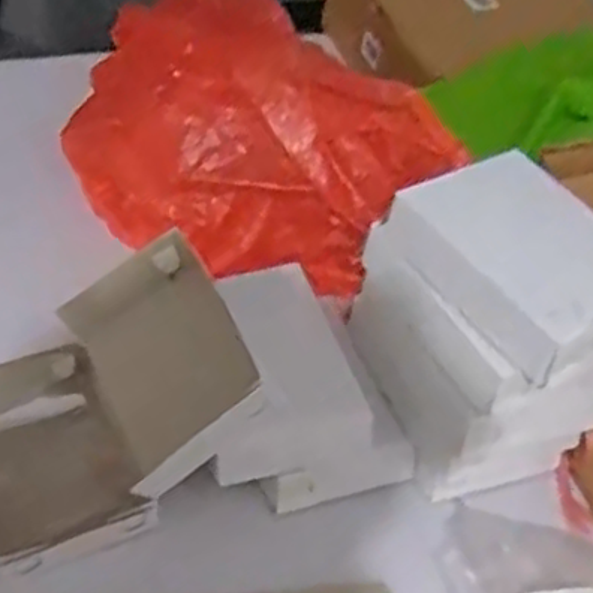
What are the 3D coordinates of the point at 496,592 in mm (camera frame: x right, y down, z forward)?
(142, 210, 658)

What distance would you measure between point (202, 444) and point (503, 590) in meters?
0.241

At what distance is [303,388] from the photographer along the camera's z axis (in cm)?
63.7

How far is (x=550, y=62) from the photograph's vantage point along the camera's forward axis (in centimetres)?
87.4

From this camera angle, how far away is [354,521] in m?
0.696

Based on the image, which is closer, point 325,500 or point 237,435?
point 237,435

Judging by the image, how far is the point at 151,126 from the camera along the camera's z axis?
0.815m

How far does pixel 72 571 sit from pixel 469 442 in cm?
29.2

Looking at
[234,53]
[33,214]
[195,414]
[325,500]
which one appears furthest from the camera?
[33,214]

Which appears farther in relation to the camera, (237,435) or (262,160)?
(262,160)

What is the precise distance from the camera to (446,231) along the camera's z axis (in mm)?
633

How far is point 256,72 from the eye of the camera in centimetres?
77.0

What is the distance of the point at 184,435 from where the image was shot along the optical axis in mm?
602

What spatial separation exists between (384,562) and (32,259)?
0.429 m

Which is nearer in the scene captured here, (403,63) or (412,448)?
(412,448)

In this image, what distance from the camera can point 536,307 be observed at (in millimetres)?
598

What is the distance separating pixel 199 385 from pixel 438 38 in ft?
1.907

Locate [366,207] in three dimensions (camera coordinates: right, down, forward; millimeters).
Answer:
(57, -74, 786)

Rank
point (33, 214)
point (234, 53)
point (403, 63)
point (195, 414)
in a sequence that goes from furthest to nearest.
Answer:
point (403, 63) → point (33, 214) → point (234, 53) → point (195, 414)

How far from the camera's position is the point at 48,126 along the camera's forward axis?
904mm

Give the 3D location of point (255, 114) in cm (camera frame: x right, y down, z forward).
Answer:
(-3.5, -14.9, 77.4)

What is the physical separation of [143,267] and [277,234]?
0.571 ft

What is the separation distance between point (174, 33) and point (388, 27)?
306 millimetres
